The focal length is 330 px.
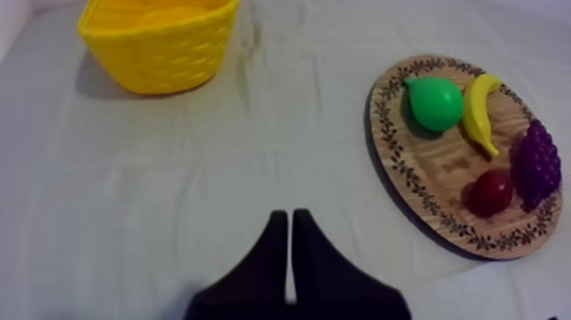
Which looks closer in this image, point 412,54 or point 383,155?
point 383,155

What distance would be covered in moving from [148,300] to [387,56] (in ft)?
1.513

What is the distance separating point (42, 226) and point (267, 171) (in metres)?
0.272

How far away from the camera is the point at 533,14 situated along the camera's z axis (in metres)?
0.706

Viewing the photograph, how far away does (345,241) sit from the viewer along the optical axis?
323 millimetres

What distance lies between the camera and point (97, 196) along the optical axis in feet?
1.051

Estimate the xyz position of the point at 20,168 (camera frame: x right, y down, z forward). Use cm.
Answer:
(-34.3, 0.7, 32.4)

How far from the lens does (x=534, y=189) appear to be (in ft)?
1.118

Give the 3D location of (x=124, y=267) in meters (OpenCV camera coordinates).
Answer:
(-0.158, 0.103, 0.284)

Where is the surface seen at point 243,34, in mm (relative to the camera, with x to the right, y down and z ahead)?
(-64, -198, 478)

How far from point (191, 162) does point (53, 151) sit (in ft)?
0.634

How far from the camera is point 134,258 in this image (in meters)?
0.291

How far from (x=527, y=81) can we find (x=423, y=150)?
0.364 meters

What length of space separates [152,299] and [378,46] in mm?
471

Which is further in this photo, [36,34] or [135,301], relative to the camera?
[36,34]

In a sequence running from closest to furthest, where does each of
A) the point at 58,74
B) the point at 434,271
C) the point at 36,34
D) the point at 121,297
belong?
the point at 121,297 < the point at 434,271 < the point at 58,74 < the point at 36,34

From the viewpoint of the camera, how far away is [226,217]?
12.78 inches

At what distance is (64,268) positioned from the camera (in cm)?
27.3

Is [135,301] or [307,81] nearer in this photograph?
[135,301]

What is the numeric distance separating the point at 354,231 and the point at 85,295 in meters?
0.285

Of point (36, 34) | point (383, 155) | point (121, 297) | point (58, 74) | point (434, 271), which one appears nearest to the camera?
point (121, 297)

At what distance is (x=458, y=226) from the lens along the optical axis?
1.079 ft

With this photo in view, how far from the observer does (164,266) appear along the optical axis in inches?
11.45
